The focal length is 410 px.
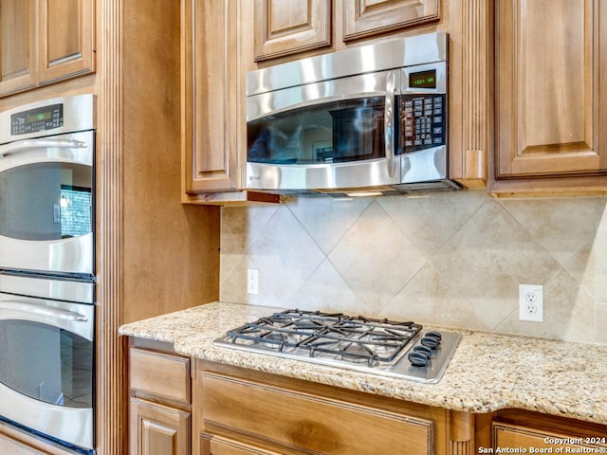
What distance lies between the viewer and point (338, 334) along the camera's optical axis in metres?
1.39

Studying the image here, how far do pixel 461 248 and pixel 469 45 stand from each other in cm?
69

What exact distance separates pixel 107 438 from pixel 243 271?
85 centimetres

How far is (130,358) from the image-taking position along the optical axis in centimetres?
150

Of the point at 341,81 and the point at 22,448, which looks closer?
the point at 341,81

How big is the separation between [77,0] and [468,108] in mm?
1498

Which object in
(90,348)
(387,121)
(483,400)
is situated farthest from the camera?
(90,348)

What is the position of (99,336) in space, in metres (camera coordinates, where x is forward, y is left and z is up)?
(1.51, 0.76, -0.41)

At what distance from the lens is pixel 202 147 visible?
66.0 inches

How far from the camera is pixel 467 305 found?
149 cm

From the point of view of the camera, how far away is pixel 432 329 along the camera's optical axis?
1516mm

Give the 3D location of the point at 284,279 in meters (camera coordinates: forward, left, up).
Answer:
(1.85, 0.09, -0.24)

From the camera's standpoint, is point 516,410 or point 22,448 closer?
point 516,410

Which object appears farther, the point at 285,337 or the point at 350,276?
the point at 350,276

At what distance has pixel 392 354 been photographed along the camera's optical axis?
1155 mm

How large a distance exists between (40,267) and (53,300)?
15 cm

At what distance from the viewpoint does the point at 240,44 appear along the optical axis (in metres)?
1.56

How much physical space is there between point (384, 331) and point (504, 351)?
38cm

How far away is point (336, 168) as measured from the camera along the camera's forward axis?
4.40ft

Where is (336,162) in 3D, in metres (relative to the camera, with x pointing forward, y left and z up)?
(1.34, -0.11, 0.21)

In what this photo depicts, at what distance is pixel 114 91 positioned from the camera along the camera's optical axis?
1.51 m

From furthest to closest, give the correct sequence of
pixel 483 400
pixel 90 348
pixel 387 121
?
pixel 90 348
pixel 387 121
pixel 483 400

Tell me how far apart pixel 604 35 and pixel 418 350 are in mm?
978
